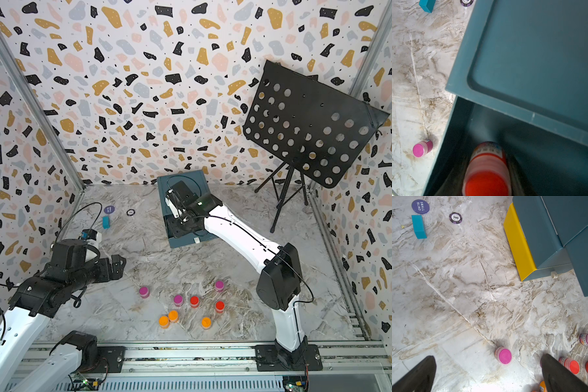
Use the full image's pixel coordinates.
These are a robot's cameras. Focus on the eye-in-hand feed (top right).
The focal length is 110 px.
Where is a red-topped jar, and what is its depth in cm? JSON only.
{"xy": [486, 183], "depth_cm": 6.5}
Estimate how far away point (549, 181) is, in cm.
11.8
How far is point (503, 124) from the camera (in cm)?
12.7
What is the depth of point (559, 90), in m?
0.06
